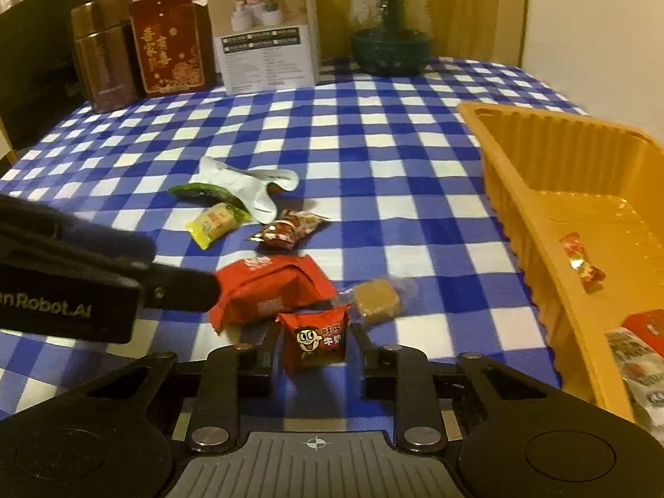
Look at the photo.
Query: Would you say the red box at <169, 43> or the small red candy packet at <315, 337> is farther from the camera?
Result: red box
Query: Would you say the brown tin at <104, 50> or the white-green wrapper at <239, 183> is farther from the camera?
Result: brown tin
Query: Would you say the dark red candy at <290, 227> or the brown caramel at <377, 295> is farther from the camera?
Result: dark red candy
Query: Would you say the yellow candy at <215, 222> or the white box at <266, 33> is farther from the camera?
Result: white box
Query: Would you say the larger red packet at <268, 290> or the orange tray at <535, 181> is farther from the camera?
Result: orange tray
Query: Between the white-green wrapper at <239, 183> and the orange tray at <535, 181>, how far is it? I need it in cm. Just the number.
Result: 24.0
